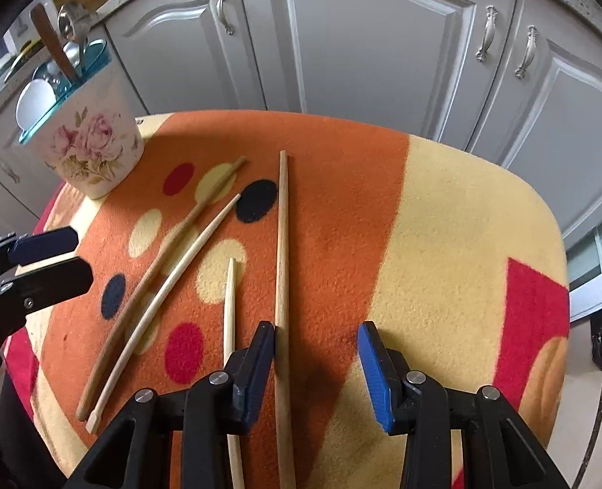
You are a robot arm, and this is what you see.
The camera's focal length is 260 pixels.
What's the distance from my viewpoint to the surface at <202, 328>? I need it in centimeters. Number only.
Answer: 13.1
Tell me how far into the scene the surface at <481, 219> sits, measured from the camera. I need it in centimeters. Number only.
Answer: 14.3
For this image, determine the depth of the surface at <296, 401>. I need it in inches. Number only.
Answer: 4.2
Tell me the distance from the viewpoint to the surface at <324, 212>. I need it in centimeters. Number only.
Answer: 15.7
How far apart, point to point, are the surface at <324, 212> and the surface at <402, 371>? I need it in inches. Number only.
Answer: 4.1
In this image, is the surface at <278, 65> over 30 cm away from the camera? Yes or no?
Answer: Yes
